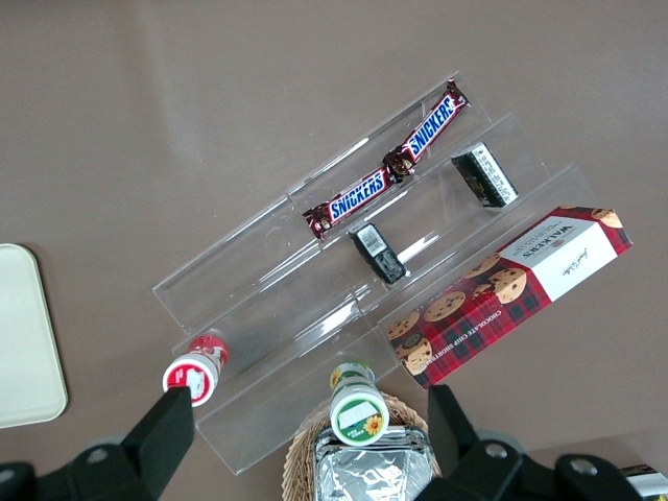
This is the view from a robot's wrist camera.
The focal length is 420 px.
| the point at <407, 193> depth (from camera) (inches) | 23 |
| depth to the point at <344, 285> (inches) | 24 |
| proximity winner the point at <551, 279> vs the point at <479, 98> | point at <551, 279> |
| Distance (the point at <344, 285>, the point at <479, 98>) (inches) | 13 |
